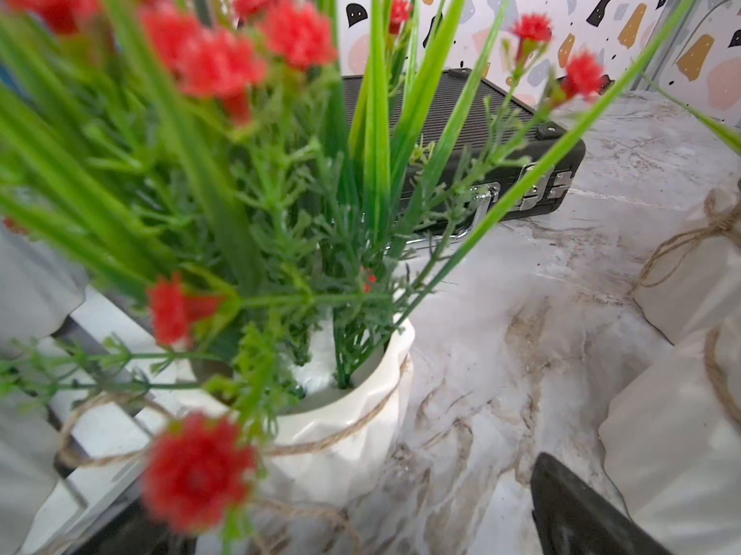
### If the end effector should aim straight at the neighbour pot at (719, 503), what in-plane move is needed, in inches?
Right by 5.1 in, down by 1.3 in

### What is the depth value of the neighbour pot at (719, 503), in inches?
About 4.7 in

